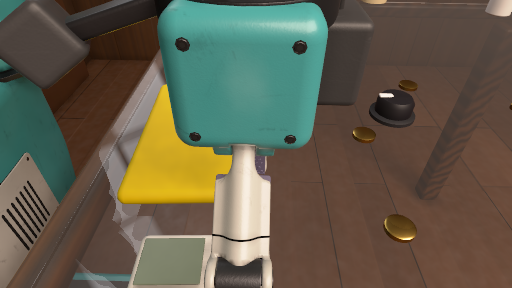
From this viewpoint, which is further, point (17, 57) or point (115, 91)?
point (115, 91)

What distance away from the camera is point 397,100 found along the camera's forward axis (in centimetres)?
41.1

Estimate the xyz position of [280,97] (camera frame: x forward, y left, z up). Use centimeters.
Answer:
(10.2, -0.8, 1.5)

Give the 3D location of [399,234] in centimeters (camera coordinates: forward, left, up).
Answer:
(28.3, -12.8, -8.1)

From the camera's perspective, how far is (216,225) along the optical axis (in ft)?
0.396

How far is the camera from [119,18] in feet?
0.371

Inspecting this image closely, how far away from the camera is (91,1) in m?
2.088

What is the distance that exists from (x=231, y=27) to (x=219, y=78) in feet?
0.053

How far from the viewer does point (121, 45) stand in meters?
2.276

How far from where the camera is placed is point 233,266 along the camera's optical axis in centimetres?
11.4

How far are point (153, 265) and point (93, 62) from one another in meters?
2.442

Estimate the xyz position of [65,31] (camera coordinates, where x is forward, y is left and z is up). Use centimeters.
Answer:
(11.0, 6.6, 3.9)

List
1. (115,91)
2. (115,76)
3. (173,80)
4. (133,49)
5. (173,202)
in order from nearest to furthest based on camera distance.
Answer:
(173,80) → (173,202) → (115,91) → (115,76) → (133,49)

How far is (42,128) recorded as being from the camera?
40.4 centimetres

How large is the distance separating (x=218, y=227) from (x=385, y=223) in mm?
222

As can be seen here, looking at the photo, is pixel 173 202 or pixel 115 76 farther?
pixel 115 76

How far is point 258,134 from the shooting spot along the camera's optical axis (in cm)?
11.2

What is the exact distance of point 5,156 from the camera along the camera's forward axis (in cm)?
32.9

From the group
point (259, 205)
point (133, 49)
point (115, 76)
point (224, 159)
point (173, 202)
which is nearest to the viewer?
point (259, 205)

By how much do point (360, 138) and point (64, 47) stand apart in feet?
1.119

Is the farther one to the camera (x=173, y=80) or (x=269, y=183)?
(x=269, y=183)

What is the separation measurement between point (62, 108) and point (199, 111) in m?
2.069
